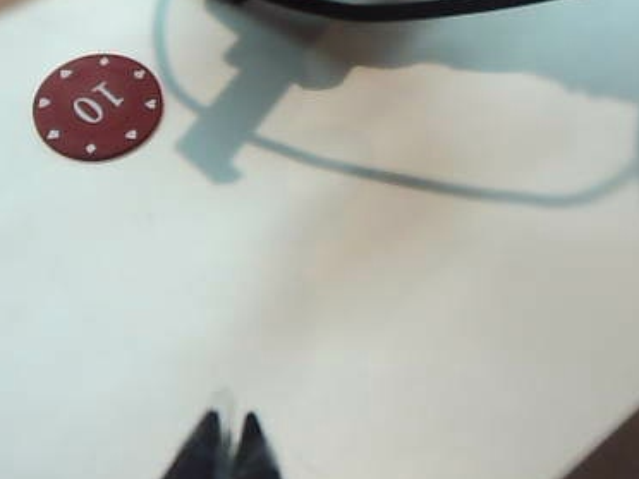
hand lateral shift for the red chip (centimeters): left by 5.6
the red chip depth from viewpoint (centimeters): 23.8
